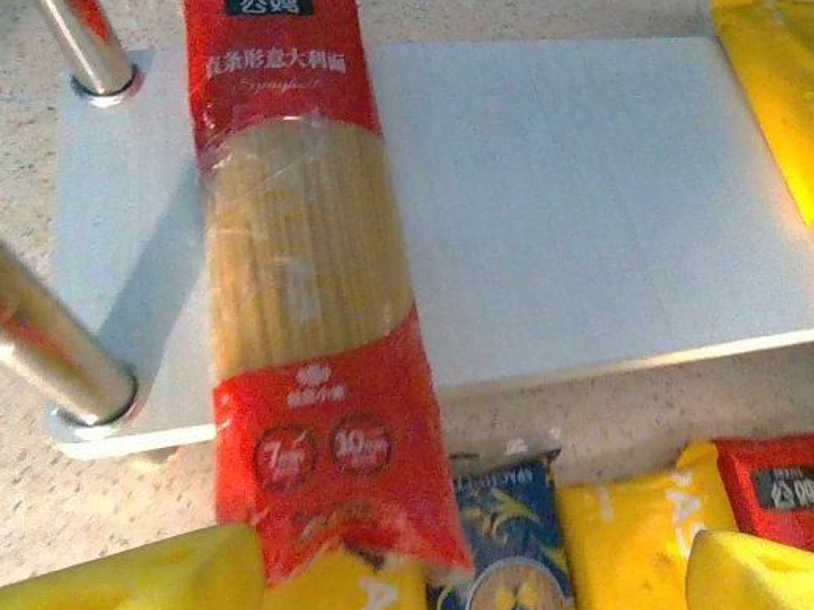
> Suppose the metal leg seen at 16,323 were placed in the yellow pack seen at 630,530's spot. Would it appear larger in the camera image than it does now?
No
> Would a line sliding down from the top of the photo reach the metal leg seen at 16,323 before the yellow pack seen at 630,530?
Yes
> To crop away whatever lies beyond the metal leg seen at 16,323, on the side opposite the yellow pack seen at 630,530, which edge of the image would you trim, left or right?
Left
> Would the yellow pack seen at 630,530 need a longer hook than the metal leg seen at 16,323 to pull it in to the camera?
Yes
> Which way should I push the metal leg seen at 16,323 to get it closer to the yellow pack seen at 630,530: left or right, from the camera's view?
Right
